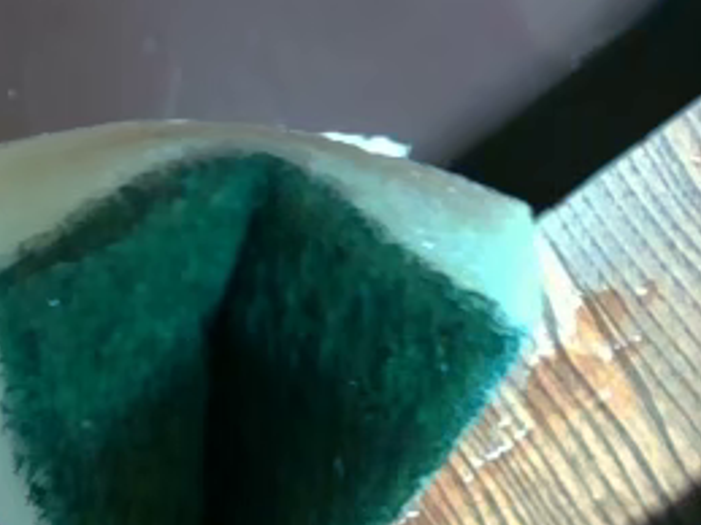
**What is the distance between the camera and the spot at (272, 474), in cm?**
Approximately 6.8 centimetres.

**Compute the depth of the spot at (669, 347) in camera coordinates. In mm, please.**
Somewhere near 267 millimetres.

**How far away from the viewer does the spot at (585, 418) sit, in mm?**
The depth is 265 millimetres.

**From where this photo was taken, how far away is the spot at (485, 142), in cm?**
Close to 22.6 centimetres.

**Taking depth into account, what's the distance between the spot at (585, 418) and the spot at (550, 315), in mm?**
I get 35 millimetres.

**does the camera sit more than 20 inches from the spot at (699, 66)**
No

